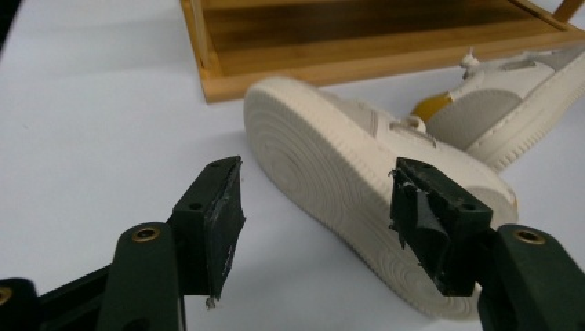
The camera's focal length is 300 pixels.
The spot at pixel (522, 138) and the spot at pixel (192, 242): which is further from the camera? the spot at pixel (522, 138)
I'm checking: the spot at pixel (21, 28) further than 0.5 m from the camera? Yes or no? no
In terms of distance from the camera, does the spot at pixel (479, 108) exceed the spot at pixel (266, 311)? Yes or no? yes
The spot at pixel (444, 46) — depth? 0.329 m
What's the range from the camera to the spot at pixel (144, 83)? 0.255 m
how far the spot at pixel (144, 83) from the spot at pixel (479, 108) 0.255 m
